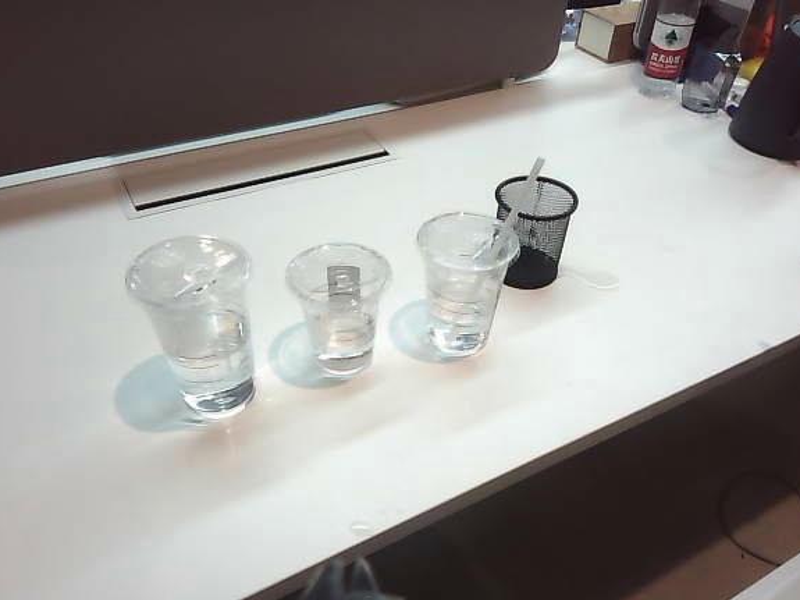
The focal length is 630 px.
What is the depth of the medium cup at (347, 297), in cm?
62.0
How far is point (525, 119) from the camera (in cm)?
108.2
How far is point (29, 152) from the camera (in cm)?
85.3
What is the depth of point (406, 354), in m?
0.65
